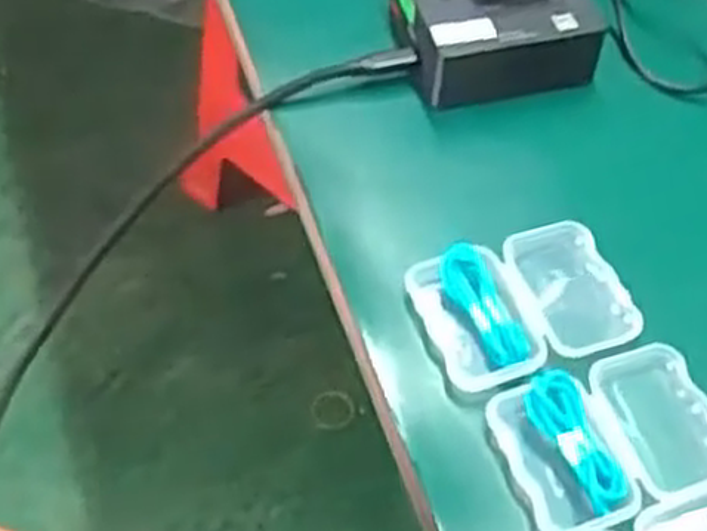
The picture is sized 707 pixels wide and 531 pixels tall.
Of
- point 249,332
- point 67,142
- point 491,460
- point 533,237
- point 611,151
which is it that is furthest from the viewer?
point 67,142

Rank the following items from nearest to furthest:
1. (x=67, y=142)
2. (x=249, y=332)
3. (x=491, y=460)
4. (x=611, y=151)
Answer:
(x=491, y=460) → (x=611, y=151) → (x=249, y=332) → (x=67, y=142)

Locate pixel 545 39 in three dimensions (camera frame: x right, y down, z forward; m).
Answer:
(0.079, -0.094, 0.450)

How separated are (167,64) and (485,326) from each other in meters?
1.117

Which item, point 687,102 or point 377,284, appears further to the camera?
point 687,102

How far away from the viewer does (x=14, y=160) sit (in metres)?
1.395

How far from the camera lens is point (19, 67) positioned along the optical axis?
1.475 metres

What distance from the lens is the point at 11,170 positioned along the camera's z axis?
1.352 metres

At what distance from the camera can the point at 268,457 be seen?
3.875ft

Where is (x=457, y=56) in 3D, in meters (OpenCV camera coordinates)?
(0.043, -0.086, 0.452)

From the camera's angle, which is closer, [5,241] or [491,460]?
[491,460]

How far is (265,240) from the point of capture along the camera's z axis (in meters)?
1.298

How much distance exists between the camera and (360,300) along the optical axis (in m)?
0.415

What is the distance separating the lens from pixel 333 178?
17.92 inches

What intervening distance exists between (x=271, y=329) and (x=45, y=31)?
1.891ft

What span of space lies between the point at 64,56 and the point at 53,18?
9.2cm

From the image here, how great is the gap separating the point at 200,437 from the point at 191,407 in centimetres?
3.7

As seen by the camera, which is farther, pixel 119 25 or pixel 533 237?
pixel 119 25

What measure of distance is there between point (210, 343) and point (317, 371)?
12.6cm

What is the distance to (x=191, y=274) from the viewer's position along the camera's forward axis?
1286mm

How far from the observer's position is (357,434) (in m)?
1.179

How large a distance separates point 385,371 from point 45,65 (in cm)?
119.3

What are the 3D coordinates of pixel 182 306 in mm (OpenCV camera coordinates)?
(-192, 47, 1265)
